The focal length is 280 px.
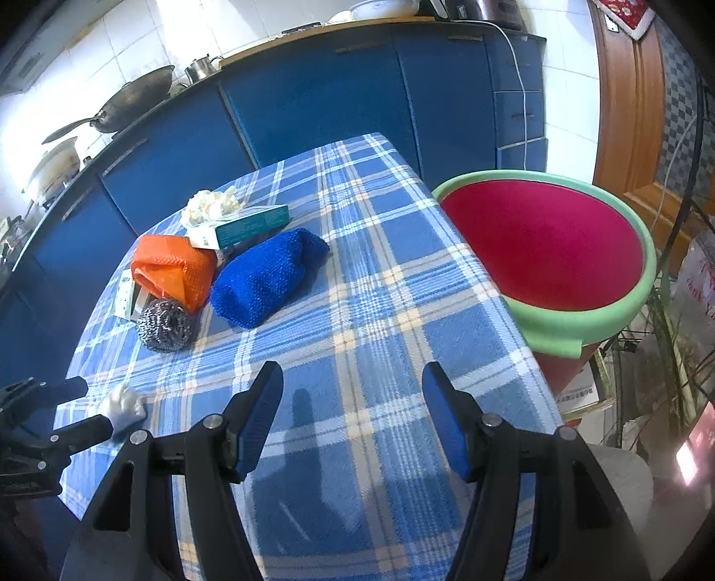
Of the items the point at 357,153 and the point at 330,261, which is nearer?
the point at 330,261

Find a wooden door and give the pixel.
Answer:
(634, 103)

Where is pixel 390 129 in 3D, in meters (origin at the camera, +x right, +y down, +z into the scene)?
(0.105, -0.481, 0.685)

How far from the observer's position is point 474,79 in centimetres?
64.3

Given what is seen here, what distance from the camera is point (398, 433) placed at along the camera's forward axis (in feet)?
0.36

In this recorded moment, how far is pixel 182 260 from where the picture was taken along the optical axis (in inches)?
7.70

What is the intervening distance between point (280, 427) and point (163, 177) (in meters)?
0.69

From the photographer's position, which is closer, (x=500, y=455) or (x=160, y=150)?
(x=500, y=455)

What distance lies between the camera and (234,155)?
57.0 centimetres

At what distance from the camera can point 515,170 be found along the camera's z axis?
11.21 inches

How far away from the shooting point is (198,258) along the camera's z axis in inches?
8.26

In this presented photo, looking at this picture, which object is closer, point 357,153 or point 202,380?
point 202,380

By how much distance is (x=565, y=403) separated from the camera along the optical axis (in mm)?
296

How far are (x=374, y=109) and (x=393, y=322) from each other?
2.327 feet

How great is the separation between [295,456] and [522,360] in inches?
4.73

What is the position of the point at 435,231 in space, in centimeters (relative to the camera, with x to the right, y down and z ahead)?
(6.0, -4.7, 19.3)

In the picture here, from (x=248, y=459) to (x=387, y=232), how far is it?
181 millimetres

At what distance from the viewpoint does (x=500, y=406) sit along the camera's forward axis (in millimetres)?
103

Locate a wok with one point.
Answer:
(133, 101)
